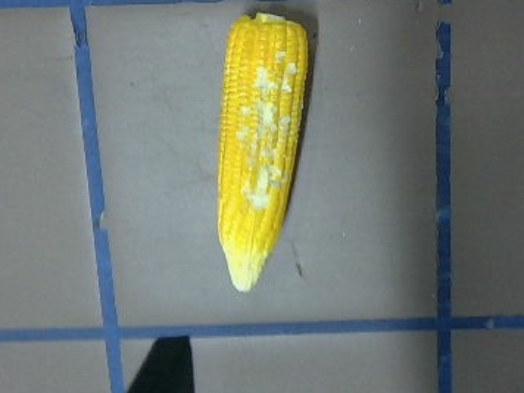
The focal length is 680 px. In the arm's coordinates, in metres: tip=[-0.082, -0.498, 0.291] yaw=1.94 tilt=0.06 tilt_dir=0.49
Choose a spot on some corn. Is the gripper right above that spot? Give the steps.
Corn: at (268, 49)
Where the gripper would land: (360, 112)
Offset right in the picture ≈ -0.055 m
Offset up in the picture ≈ 0.048 m
Picture right, in the arm's axes = (cos(yaw), sin(yaw)) = (cos(1.94), sin(1.94)) = (-0.361, 0.933)
Picture up, in the arm's axes = (-sin(yaw), cos(yaw)) = (-0.933, -0.361)
Move = offset right * picture right + offset up * picture up = -0.055 * (-0.361, 0.933) + 0.048 * (-0.933, -0.361) = (-0.025, -0.069) m
Target = tip + move = (-0.082, -0.498) + (-0.025, -0.069) = (-0.107, -0.567) m
Distance to move = sqrt((-0.025)^2 + (-0.069)^2) = 0.073 m
Lined up (within 0.02 m)? 0.073 >= 0.02, so no
